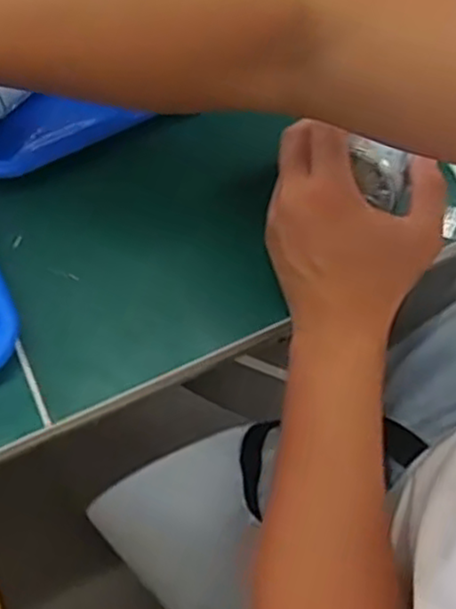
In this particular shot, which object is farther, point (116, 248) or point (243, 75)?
point (116, 248)

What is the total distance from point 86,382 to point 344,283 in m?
0.160

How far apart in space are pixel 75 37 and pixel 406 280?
0.727ft

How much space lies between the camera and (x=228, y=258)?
44.7cm

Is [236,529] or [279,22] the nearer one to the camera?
[279,22]

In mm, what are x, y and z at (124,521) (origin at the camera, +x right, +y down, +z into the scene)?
(-87, 172, 593)

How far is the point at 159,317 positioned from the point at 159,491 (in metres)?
0.208

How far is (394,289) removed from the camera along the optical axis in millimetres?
399

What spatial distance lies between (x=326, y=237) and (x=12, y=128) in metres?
0.210

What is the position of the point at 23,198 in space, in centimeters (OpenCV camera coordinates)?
(-13.3, -6.9, 42.9)

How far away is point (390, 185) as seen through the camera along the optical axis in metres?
0.415

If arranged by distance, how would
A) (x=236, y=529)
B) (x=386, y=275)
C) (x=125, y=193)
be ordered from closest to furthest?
(x=386, y=275), (x=125, y=193), (x=236, y=529)

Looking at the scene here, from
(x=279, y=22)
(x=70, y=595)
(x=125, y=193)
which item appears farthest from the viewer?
(x=70, y=595)

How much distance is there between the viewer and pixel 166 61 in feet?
0.979

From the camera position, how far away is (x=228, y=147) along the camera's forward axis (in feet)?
1.476

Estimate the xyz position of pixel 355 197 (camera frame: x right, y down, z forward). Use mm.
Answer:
(70, -62, 395)

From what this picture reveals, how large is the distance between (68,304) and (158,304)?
0.186 ft

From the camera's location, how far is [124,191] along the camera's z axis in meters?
0.439

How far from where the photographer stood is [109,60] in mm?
298

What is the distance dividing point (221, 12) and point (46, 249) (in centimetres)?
20.4

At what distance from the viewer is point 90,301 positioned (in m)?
0.427

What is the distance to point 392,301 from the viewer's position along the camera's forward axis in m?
0.400

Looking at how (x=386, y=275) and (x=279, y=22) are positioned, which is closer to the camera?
(x=279, y=22)
